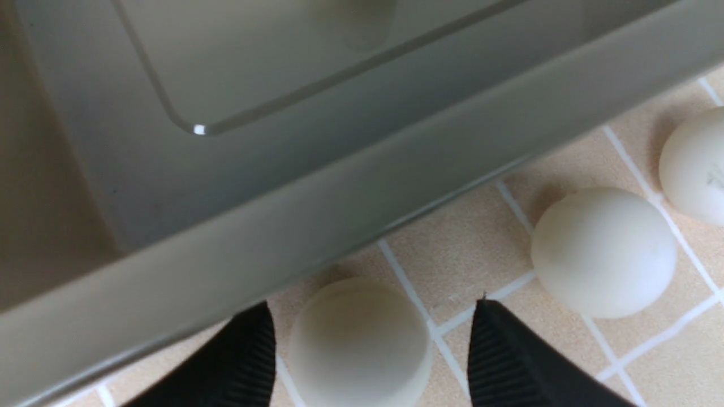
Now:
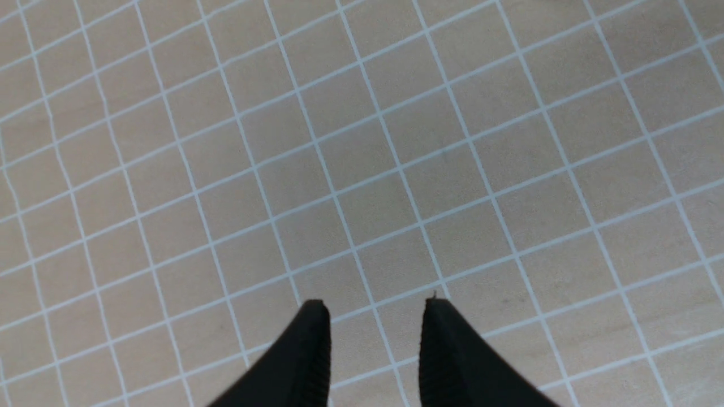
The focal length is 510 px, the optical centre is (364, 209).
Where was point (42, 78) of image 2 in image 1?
out of view
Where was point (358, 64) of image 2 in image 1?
out of view
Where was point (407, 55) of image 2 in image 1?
out of view
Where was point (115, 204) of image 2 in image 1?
out of view
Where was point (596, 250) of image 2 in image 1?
out of view
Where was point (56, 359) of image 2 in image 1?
out of view
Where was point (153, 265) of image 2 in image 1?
out of view
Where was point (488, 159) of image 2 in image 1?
out of view
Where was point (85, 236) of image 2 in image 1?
out of view
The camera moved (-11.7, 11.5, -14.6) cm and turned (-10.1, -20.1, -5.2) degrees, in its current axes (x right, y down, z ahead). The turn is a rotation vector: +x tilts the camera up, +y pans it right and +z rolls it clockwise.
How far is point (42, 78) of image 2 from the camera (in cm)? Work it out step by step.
Match in image 1: out of view, so can't triangulate
Estimated depth ≈ 40.2 cm
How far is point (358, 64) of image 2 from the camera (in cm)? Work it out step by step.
Match in image 1: out of view, so can't triangulate
Estimated depth ≈ 34.6 cm
